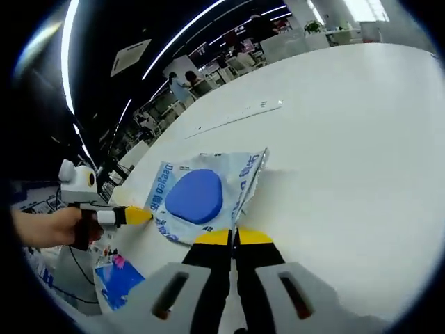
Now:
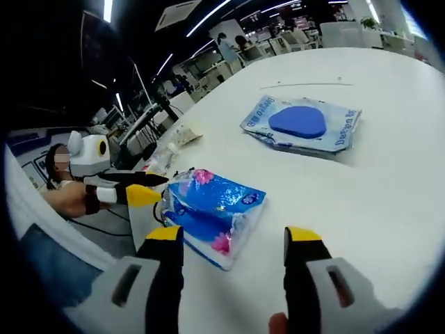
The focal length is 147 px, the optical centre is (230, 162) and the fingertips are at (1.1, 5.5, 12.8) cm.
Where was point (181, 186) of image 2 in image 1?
[104, 271]
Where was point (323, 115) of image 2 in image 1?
[219, 178]
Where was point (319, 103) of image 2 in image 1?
[216, 157]
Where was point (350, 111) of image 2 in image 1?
[250, 160]
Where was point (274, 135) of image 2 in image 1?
[166, 222]
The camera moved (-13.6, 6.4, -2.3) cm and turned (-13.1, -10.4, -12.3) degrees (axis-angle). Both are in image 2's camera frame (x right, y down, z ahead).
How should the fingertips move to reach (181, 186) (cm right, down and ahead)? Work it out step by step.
Same point in image 1: (104, 271)
Lens distortion: too large to triangulate
Depth: about 21.3 cm
Right of the camera: about -7.5 cm
Down from the camera: about 3.7 cm
From the fingertips = (right, down, depth) - fingertips = (-7.5, 3.7, 21.3) - (1.1, 5.5, 12.8) = (-8.6, -1.8, 8.5) cm
Between the fingers? no
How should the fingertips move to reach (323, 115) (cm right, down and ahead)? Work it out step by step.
Same point in image 1: (219, 178)
Lens distortion: too large to triangulate
Depth: about 19.3 cm
Right of the camera: about 15.1 cm
Down from the camera: about -7.6 cm
From the fingertips = (right, down, depth) - fingertips = (15.1, -7.6, 19.3) - (1.1, 5.5, 12.8) = (14.0, -13.1, 6.5) cm
Between the fingers? no
